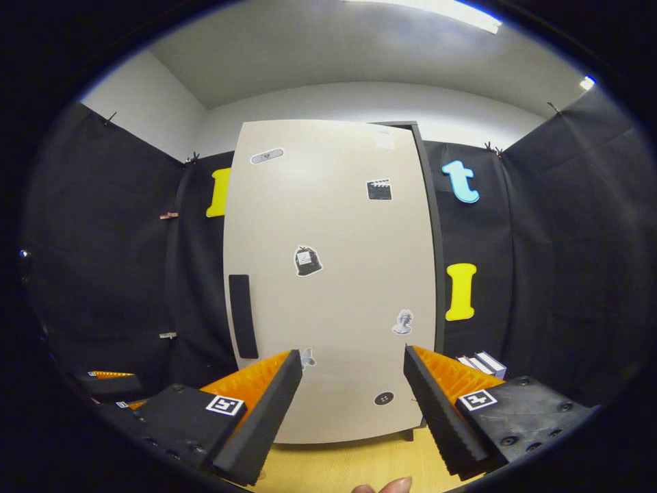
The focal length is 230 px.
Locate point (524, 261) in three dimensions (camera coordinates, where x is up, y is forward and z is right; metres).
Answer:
(-0.075, 0.763, 0.962)

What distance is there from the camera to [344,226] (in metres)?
0.356

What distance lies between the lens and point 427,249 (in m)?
0.356

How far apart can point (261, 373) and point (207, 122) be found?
1791mm

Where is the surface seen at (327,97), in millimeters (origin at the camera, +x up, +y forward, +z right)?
(1286, 1315, -36)

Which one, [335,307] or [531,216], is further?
[531,216]

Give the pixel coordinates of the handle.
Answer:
(243, 315)

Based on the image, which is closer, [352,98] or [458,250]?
[458,250]

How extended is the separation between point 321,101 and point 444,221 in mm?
1304

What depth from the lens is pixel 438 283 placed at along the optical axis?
34.6 cm

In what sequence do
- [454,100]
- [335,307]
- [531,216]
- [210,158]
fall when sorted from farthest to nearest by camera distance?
[454,100], [210,158], [531,216], [335,307]

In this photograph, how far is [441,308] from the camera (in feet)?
1.113

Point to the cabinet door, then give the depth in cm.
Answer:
[331, 274], 34.3 cm

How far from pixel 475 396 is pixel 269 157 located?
43.6 centimetres

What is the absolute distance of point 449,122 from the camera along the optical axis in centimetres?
118.6

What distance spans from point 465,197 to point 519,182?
36.5cm

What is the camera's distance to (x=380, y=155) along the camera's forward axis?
1.255ft

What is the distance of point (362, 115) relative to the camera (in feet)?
4.099

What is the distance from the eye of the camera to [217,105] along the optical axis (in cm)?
122.3
